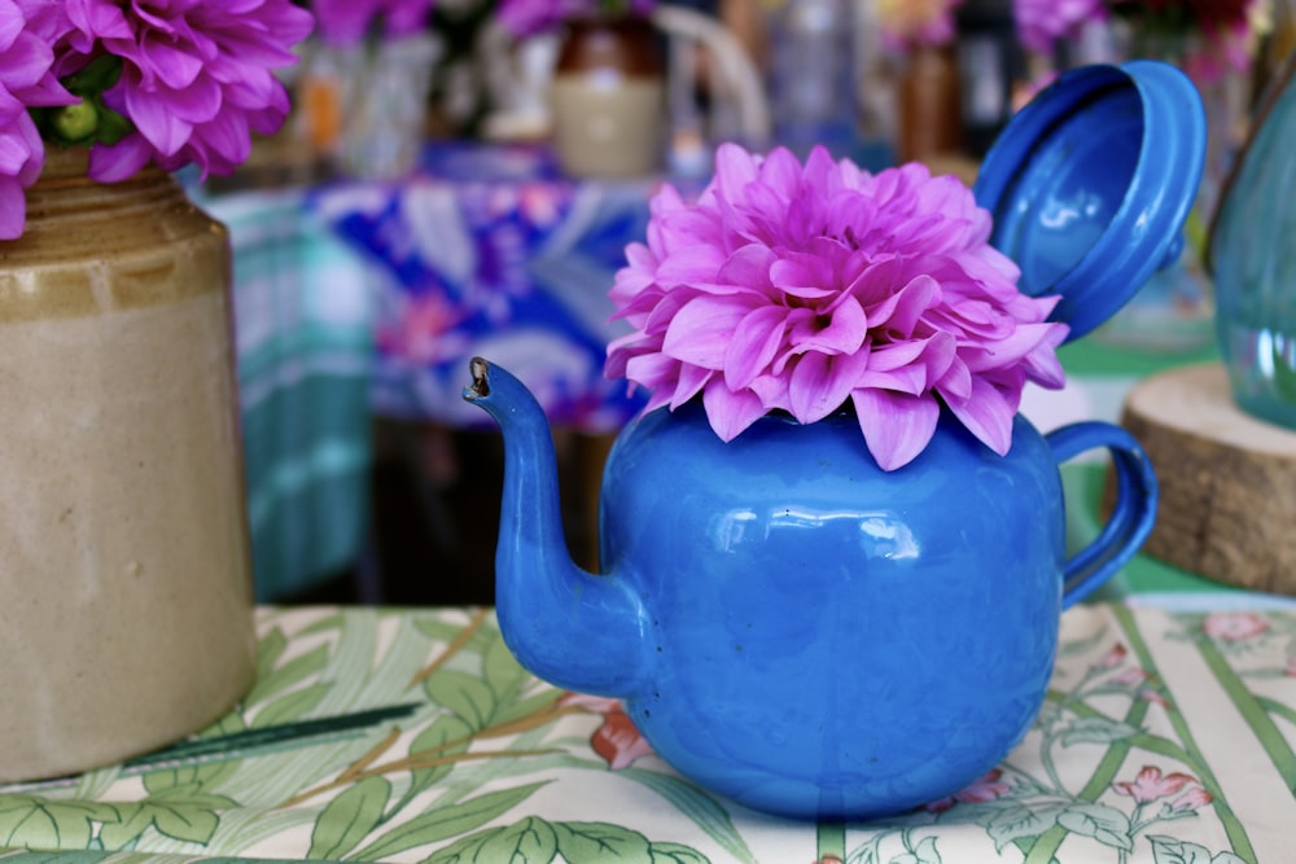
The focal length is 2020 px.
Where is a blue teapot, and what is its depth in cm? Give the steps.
Pixel: (848, 551)
Edge pixels: (646, 737), (1200, 131)
Size in pixels = √((1200 − 646)² + (737 − 131)²) = 821 px
True size ≈ 26.1 cm
Distance = focal length × true size / size in pixels = 2020 × 26.1 / 821 = 64.2 cm
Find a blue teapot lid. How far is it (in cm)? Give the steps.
Pixel: (1097, 184)
Edge pixels: (1053, 319), (1151, 62)
Size in pixels = √((1151 − 1053)² + (319 − 62)²) = 275 px
True size ≈ 9.8 cm
Distance = focal length × true size / size in pixels = 2020 × 9.8 / 275 = 72.0 cm
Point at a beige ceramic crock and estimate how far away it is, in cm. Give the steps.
Pixel: (609, 99)
Edge pixels: (608, 179), (611, 17)
Size in pixels = √((611 − 608)² + (179 − 17)²) = 162 px
True size ≈ 14.7 cm
Distance = focal length × true size / size in pixels = 2020 × 14.7 / 162 = 183.3 cm
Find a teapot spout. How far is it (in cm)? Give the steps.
Pixel: (542, 565)
Edge pixels: (480, 358), (599, 694)
Size in pixels = √((599 − 480)² + (694 − 358)²) = 356 px
True size ≈ 11.5 cm
Distance = focal length × true size / size in pixels = 2020 × 11.5 / 356 = 65.3 cm
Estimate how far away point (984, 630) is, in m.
0.632
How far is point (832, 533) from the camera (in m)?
0.618
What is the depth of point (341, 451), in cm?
177.7
